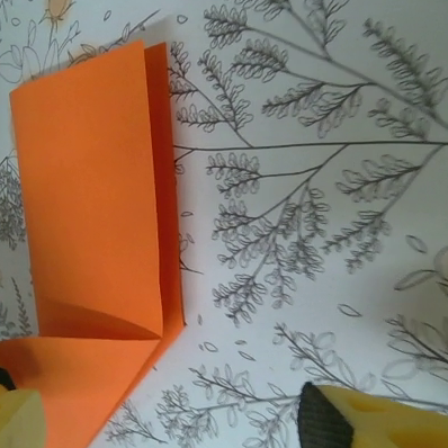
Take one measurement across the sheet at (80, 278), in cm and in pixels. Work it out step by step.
True size: about 15.7 cm
Endpoints: (71, 67), (88, 446)
Size in the image = sqrt((88 - 71)^2 + (446 - 67)^2) = 379 px
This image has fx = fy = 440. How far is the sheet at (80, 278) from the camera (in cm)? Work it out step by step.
Depth = focal length * true size / size in the image = 440 * 15.7 / 379 = 18.2 cm
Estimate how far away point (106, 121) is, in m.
0.156
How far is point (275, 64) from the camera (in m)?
0.116
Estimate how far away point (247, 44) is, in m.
0.121
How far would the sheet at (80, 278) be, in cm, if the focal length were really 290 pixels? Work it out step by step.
Depth = focal length * true size / size in the image = 290 * 15.7 / 379 = 12.0 cm
